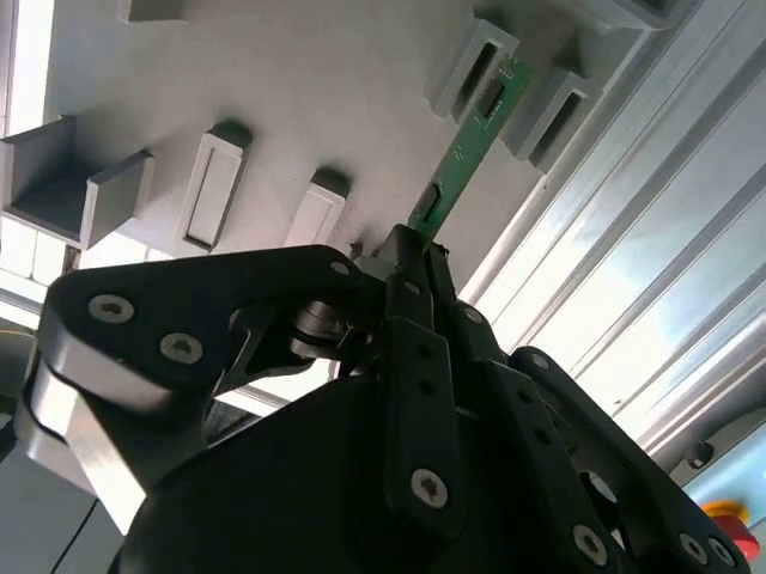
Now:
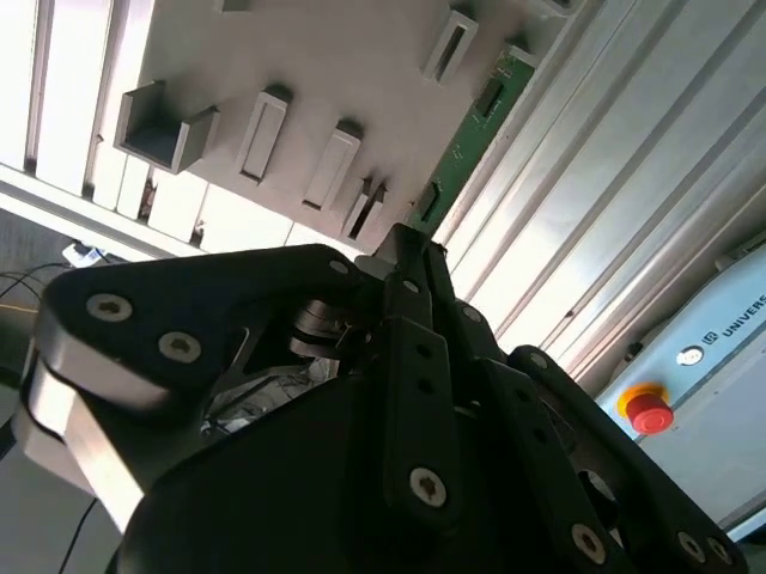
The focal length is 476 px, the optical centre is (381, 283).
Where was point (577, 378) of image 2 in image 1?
hidden
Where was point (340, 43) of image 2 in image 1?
[316, 65]
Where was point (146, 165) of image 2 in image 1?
hidden
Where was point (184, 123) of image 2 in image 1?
[94, 180]
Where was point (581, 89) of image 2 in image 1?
[652, 128]
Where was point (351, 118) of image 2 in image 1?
[333, 167]
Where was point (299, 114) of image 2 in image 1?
[262, 160]
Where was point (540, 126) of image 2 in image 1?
[592, 176]
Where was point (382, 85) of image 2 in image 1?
[376, 123]
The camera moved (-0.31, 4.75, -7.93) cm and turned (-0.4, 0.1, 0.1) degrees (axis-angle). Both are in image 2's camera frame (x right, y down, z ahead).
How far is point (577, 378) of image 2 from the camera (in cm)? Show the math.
Same point in image 1: hidden, so can't triangulate
Estimated depth: about 39.8 cm
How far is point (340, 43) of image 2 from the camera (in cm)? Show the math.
Same point in image 1: (316, 65)
Lens distortion: small
Without the rotation = (316, 65) rotated by (0.4, -0.1, -0.1) degrees = (315, 61)
Shift in x = 315 - 340 = -25 px
Pixels from centre = 315 - 381 = -66 px
Depth = (focal length * move right - pixels from centre * move ahead) / shift = (476 * (-0.31) - (-66) * (-7.93)) / (-25) = (-147.56 - 523.38) / (-25) = -670.94 / (-25) = 26.8 cm
